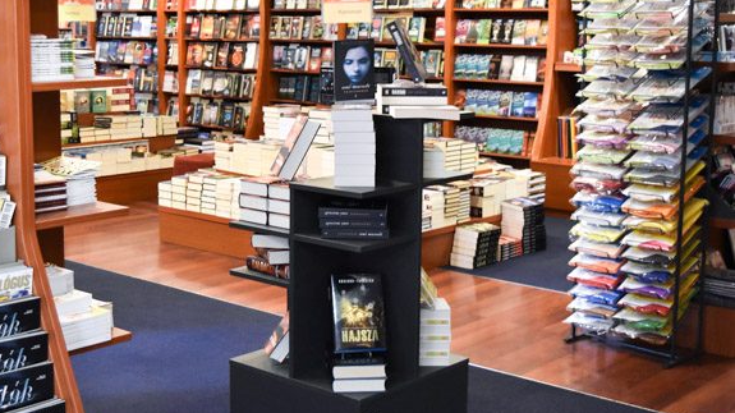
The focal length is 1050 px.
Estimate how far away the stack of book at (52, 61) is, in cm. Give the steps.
Edges: (41, 35), (41, 82)
Physical size ~ 15.2 cm
Size in pixels = 82 - 35 = 47 px
Depth = focal length * physical size / size in pixels = 1050 * 15.2 / 47 = 339.6 cm
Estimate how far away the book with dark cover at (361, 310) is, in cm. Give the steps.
Edges: (355, 274), (358, 354)
Physical size ~ 31.5 cm
Size in pixels = sqrt((358 - 355)**2 + (354 - 274)**2) = 80 px
Depth = focal length * physical size / size in pixels = 1050 * 31.5 / 80 = 413.4 cm
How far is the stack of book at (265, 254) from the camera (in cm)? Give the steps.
Edges: (271, 234), (272, 277)
Physical size ~ 17.7 cm
Size in pixels = sqrt((272 - 271)**2 + (277 - 234)**2) = 43 px
Depth = focal length * physical size / size in pixels = 1050 * 17.7 / 43 = 432.2 cm
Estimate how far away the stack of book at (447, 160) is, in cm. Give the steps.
Edges: (423, 158), (478, 158)
Physical size ~ 22.3 cm
Size in pixels = 478 - 423 = 55 px
Depth = focal length * physical size / size in pixels = 1050 * 22.3 / 55 = 425.7 cm
